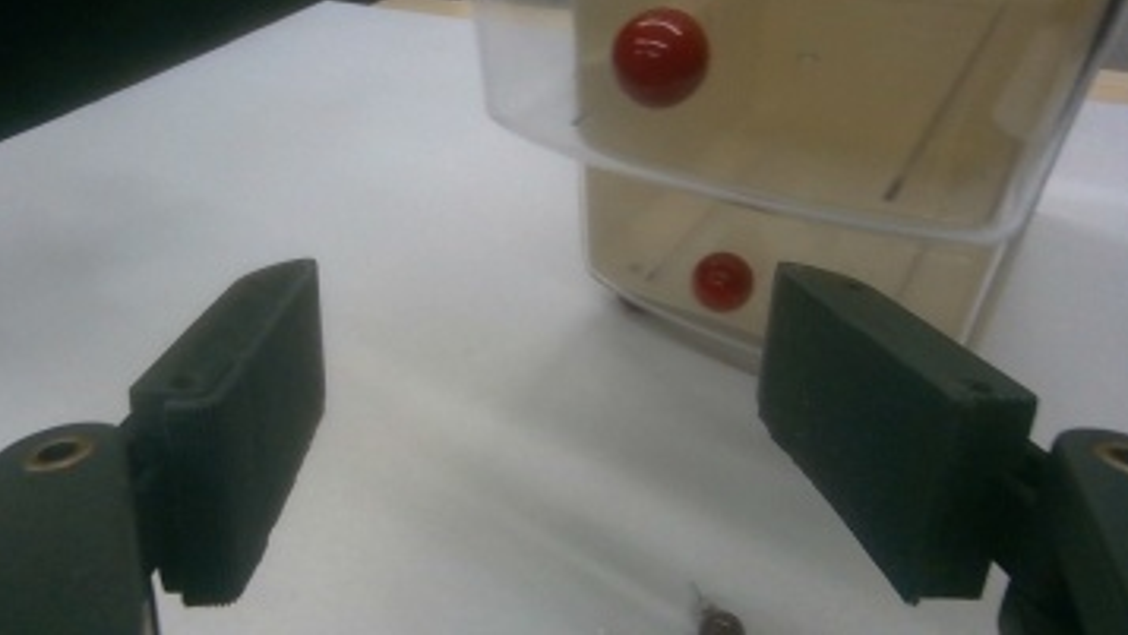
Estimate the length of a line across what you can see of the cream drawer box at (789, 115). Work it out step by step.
Real span ≈ 11.5 cm
Opposite edges: (491, 115), (1075, 115)
Span in the image = 1075 - 491 = 584 px
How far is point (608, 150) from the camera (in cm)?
15.3
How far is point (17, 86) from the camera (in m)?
0.71
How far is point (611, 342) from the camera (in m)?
0.26
